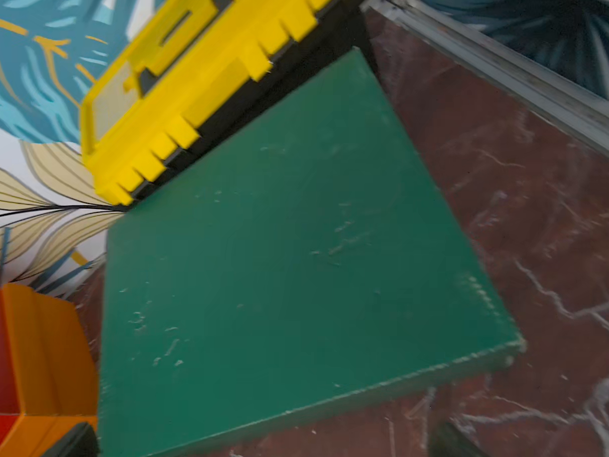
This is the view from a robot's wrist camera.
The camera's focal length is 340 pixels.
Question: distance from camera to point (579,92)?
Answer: 386 millimeters

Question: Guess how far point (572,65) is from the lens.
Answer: 381 millimeters

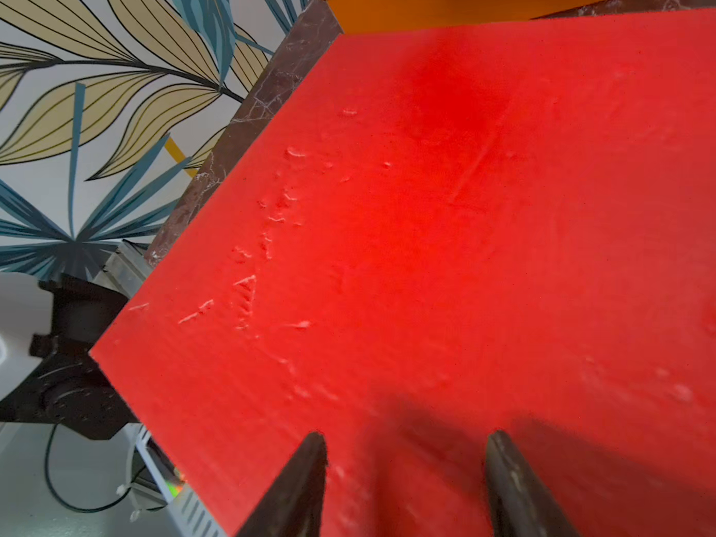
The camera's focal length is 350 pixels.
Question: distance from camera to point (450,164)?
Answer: 157 millimeters

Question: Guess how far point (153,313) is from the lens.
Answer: 203 millimeters

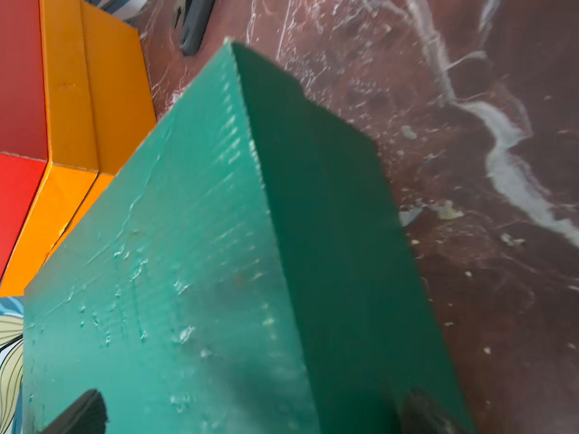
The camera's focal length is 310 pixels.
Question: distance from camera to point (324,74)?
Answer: 227 millimeters

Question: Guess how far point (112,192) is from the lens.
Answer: 164 millimeters

